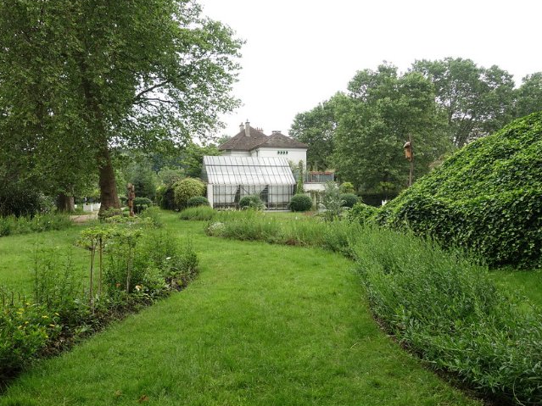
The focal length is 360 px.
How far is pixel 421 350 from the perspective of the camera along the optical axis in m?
3.58

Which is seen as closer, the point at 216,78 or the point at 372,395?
the point at 372,395

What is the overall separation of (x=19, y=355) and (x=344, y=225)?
24.4ft

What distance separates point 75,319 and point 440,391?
12.1 feet

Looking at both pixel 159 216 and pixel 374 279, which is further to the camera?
pixel 159 216

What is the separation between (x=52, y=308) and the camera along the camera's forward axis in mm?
3714

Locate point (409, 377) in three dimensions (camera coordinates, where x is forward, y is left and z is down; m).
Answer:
(3.20, -1.21, 1.53)

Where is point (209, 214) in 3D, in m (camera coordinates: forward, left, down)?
(16.42, 2.80, 0.55)

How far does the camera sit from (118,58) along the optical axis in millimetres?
13204

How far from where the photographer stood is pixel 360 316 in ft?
15.3

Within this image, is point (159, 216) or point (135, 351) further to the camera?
point (159, 216)

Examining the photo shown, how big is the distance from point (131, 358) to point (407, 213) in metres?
6.76

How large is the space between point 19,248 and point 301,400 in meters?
8.85

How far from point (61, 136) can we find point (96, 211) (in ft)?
59.2

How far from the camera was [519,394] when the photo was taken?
258 cm

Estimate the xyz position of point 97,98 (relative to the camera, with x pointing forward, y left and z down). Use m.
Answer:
(13.12, 6.38, -3.84)

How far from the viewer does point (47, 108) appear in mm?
12126

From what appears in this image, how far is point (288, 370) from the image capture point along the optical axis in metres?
3.26

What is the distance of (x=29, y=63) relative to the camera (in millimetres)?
11381

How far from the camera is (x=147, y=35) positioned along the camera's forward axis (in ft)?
42.1

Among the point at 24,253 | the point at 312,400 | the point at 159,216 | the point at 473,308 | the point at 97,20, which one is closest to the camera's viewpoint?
the point at 312,400

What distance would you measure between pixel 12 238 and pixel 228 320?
9.53 meters

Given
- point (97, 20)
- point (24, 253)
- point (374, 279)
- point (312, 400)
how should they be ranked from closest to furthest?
point (312, 400), point (374, 279), point (24, 253), point (97, 20)
